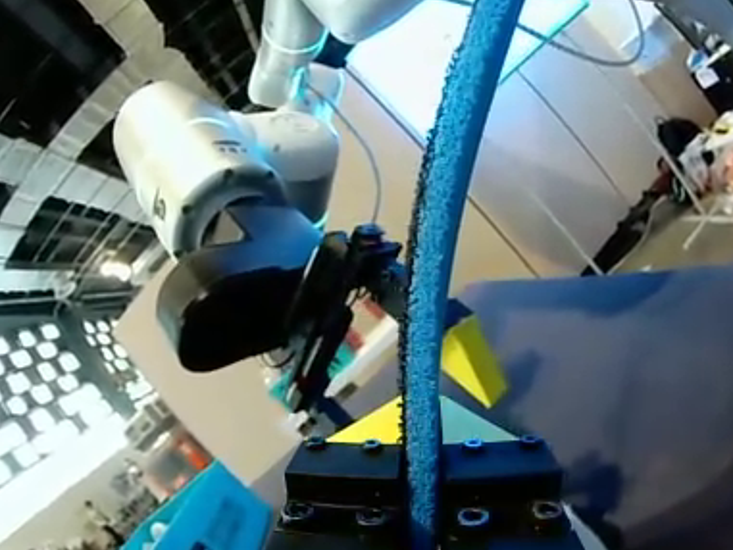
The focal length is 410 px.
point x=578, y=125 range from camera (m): 2.1
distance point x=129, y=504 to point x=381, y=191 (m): 4.8
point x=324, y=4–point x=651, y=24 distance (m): 2.6
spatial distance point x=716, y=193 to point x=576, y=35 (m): 1.4
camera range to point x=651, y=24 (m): 1.7
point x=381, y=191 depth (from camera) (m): 2.1
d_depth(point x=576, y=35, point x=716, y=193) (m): 0.6
